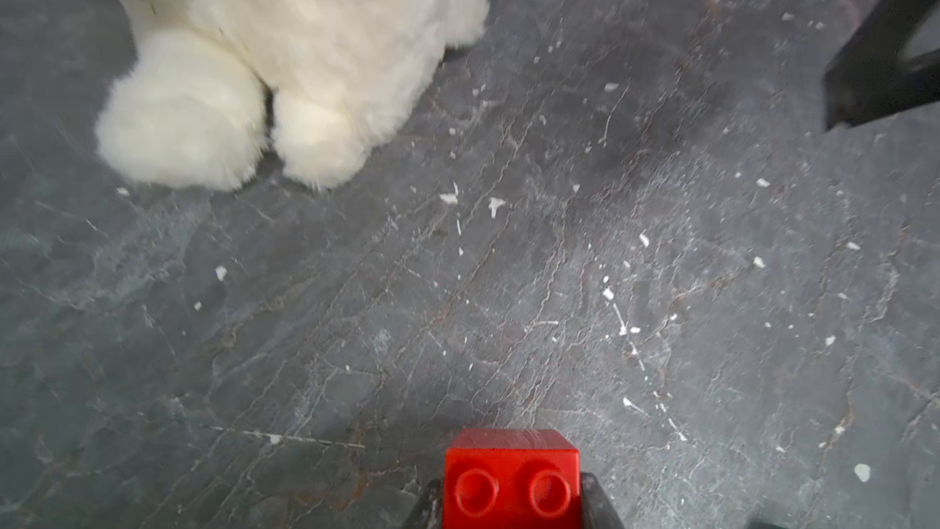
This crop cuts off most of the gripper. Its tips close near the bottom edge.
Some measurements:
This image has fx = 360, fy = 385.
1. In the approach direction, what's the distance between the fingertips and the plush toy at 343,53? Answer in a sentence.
Measured along the approach axis, the fingertips are short of the plush toy at 343,53 by 115 mm.
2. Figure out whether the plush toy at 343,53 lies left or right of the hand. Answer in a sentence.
Measured against the claw, the plush toy at 343,53 lies left.
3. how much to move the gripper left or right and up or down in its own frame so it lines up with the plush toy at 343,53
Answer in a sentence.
To line the gripper up with the plush toy at 343,53 in its own frame, it should move 70 mm to the left and 106 mm up.
